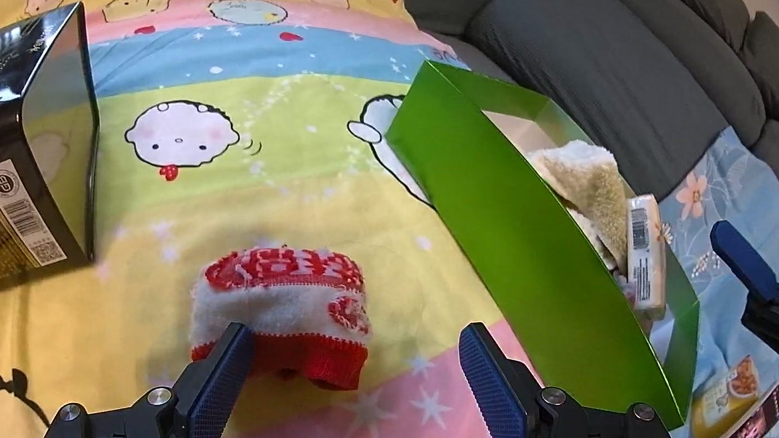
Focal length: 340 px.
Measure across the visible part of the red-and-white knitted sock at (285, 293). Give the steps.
Physical span ≈ 4.8 cm
Edge pixels: (270, 372), (295, 248)
Span in pixels = √((295 - 270)² + (372 - 248)²) = 126 px
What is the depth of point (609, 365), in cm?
13.1
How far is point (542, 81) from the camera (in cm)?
55.5
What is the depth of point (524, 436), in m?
0.061
